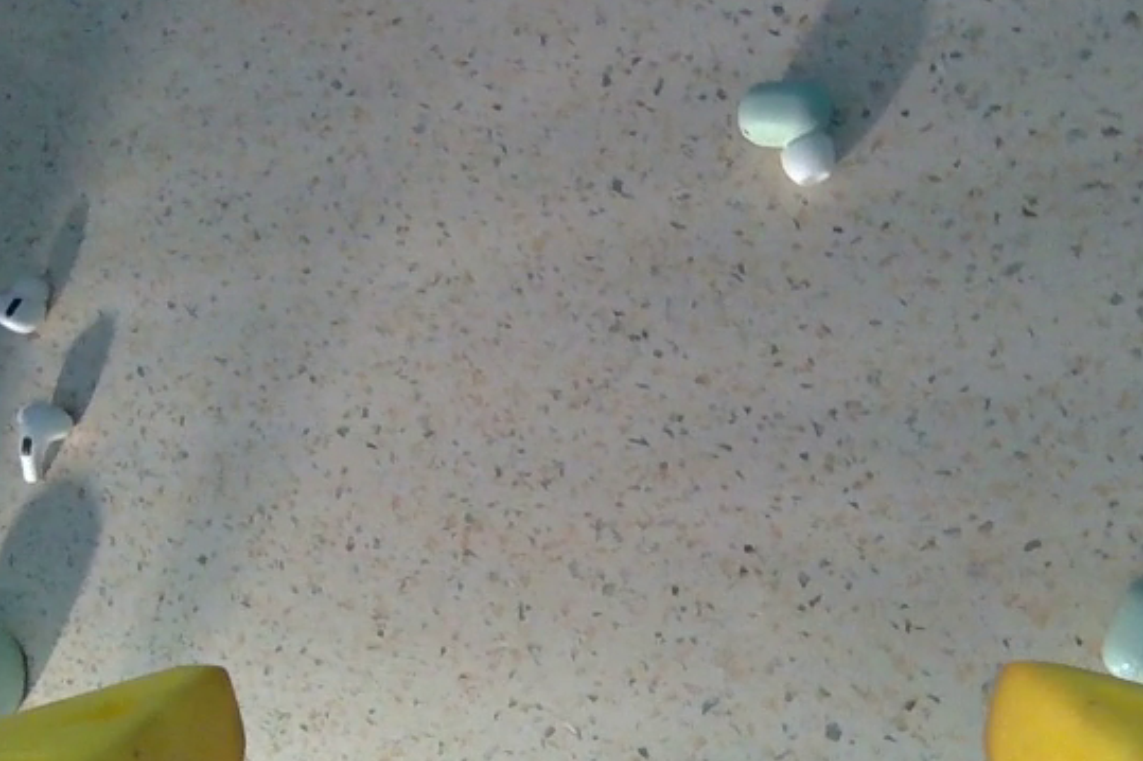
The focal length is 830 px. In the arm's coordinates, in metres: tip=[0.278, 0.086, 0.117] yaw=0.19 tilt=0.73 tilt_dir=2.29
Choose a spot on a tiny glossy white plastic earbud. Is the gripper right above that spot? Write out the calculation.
Tiny glossy white plastic earbud: pixel (41, 425)
Where the gripper would land: (803, 617)
Error right in the picture: about -0.268 m
Error up in the picture: about 0.058 m
Picture right, in the arm's axes = (cos(yaw), sin(yaw)) = (cos(0.19), sin(0.19)) = (0.982, 0.189)
Picture up, in the arm's axes = (-sin(yaw), cos(yaw)) = (-0.189, 0.982)
Move = error right * picture right + error up * picture up = -0.268 * (0.982, 0.189) + 0.058 * (-0.189, 0.982) = (-0.274, 0.006) m
New position = tip + move = (0.278, 0.086) + (-0.274, 0.006) = (0.004, 0.092) m
Distance to move = sqrt((-0.274)^2 + 0.006^2) = 0.274 m
Lined up (within 0.02 m)? 0.274 >= 0.02, so no
